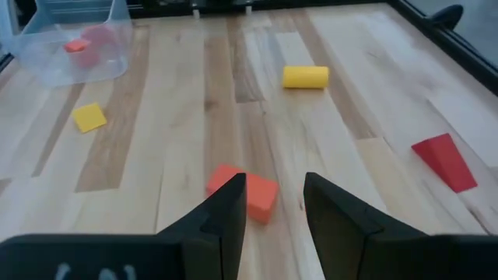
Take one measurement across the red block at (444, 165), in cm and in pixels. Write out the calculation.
Physical size ≈ 6.0 cm
Edge pixels: (429, 138), (459, 192)
Size in pixels = √((459 - 429)² + (192 - 138)²) = 62 px
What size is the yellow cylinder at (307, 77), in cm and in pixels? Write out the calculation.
Physical size ≈ 6.1 cm
Edge pixels: (282, 77), (327, 77)
Size in pixels = 327 - 282 = 45 px
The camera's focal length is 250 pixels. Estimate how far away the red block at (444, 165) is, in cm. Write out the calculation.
Depth = focal length · physical size / size in pixels = 250 · 6.0 / 62 = 24.2 cm
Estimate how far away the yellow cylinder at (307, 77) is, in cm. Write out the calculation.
Depth = focal length · physical size / size in pixels = 250 · 6.1 / 45 = 33.9 cm
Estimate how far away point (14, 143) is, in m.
0.30
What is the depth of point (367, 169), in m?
0.27
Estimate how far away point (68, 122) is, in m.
0.32
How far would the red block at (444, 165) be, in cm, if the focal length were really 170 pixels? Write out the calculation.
Depth = focal length · physical size / size in pixels = 170 · 6.0 / 62 = 16.5 cm
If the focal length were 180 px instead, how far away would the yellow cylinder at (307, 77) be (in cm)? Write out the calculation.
Depth = focal length · physical size / size in pixels = 180 · 6.1 / 45 = 24.4 cm
